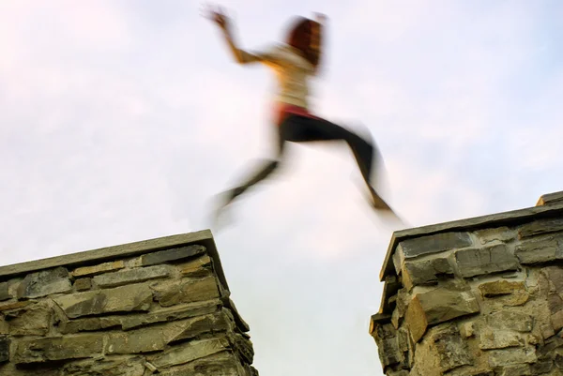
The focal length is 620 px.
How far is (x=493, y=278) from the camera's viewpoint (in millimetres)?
3215

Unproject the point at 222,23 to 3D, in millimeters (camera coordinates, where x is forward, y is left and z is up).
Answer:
(3432, 324, 908)

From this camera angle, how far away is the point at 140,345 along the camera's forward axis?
3109mm

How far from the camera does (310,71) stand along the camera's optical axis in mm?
3480

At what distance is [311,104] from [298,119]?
153 millimetres

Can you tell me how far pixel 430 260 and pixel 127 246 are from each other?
64.6 inches

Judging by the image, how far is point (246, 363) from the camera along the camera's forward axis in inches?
139

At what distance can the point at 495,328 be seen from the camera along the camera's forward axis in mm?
3055

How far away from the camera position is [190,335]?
3105 mm

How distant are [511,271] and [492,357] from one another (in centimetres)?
48

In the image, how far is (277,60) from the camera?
3.48m

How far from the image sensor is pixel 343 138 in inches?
133

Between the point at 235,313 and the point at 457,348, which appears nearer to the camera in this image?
the point at 457,348

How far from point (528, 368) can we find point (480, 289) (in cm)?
44

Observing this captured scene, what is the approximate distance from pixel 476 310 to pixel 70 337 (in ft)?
6.78

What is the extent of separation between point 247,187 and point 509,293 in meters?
1.47

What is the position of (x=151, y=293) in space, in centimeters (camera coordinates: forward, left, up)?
(326, 68, -55)

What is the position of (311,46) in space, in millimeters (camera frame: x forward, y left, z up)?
(3422, -168, 781)

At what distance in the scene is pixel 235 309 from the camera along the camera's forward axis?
3.59 m
